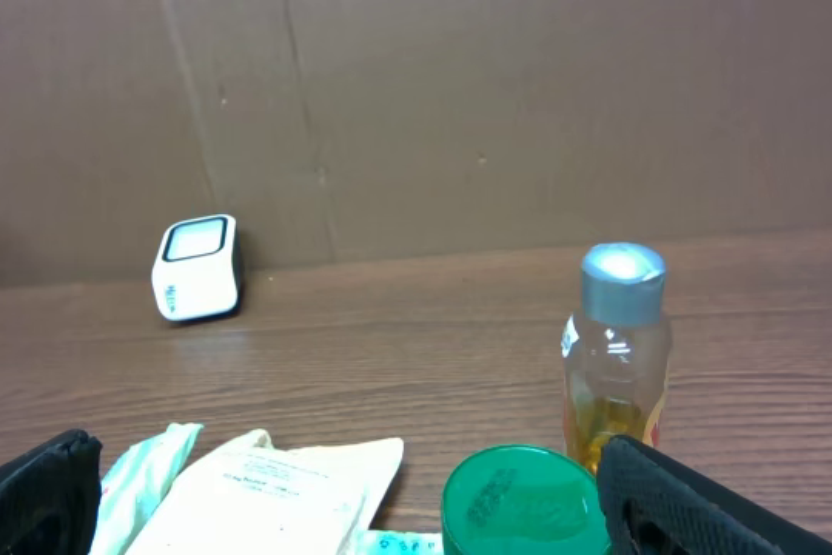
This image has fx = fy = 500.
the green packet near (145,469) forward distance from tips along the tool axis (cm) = 15.7
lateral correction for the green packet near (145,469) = left
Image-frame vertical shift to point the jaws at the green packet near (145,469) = down
